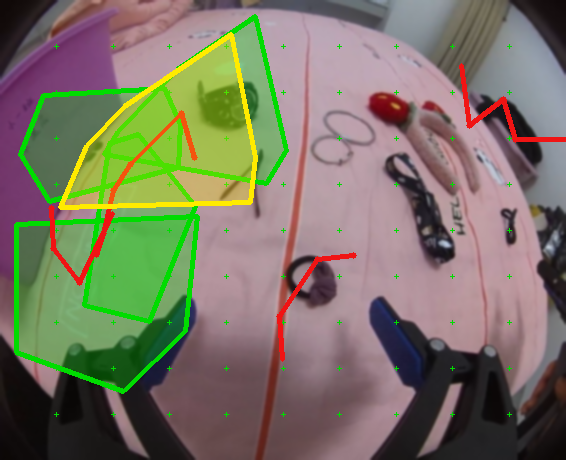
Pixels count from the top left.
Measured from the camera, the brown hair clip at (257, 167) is 20 centimeters away.
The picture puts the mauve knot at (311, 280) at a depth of 16 centimeters.
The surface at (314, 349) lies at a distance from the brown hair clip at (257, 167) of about 17 centimeters.
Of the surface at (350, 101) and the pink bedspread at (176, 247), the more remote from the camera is the surface at (350, 101).
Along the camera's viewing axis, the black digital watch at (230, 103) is 20 centimeters out.
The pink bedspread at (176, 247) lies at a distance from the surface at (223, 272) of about 4 centimeters.
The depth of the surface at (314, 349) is 14 centimeters.
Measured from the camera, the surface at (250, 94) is 21 centimeters away.
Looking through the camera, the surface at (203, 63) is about 31 centimeters away.
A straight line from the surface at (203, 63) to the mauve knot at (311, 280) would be 45 centimeters long.
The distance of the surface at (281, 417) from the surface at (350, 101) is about 40 centimeters.
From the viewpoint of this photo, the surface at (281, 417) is 11 centimeters away.
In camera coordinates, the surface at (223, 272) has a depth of 16 centimeters.
